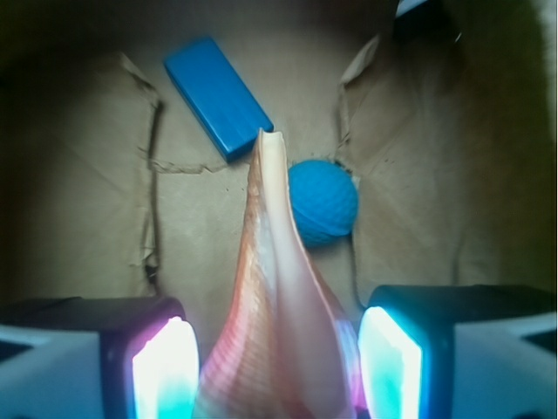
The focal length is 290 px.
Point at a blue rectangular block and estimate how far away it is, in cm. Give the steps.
Position in the image: (206, 78)
Edge pixels: (195, 113), (242, 81)
Apparent size = √((242 − 195)² + (113 − 81)²) = 57 px
Real size ≈ 2.9 cm
Distance = focal length × real size / apparent size = 290 × 2.9 / 57 = 14.8 cm
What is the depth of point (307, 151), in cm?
15.8
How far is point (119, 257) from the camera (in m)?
0.140
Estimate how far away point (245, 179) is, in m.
0.154
